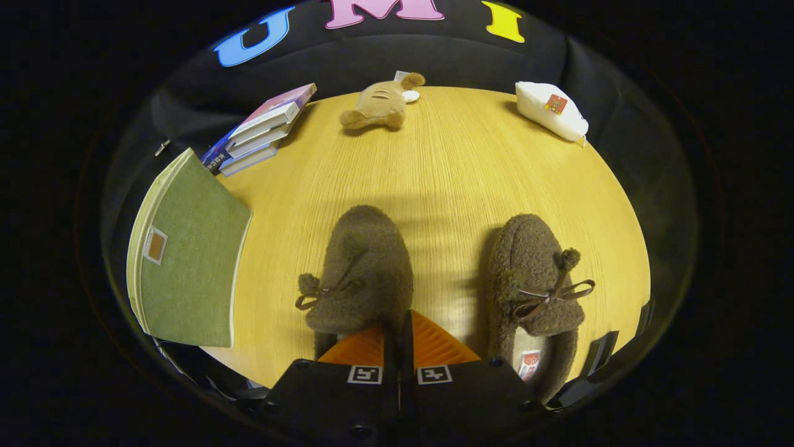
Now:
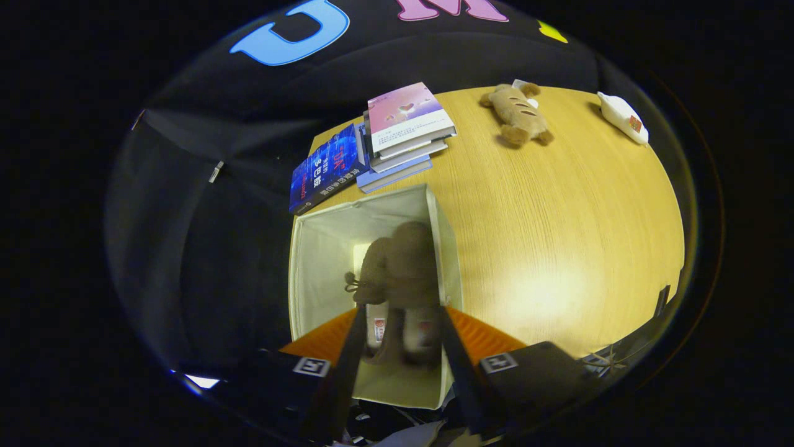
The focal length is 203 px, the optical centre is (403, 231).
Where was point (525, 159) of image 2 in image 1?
[358, 145]
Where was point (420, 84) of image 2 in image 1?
[311, 85]
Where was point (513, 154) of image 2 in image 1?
[348, 141]
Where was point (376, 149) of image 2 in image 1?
[231, 136]
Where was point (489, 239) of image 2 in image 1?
[273, 225]
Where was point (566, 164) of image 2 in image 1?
[408, 147]
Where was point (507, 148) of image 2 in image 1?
[346, 136]
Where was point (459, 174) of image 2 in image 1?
[288, 161]
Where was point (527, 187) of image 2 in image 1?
[338, 172]
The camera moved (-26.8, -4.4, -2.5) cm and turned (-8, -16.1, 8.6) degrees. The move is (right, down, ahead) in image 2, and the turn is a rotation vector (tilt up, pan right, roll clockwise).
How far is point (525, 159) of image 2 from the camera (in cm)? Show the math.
Match in image 1: (358, 145)
Lens distortion: too large to triangulate
Depth ≈ 33.6 cm
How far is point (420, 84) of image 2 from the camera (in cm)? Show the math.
Match in image 1: (311, 85)
Lens distortion: too large to triangulate
Depth ≈ 39.7 cm
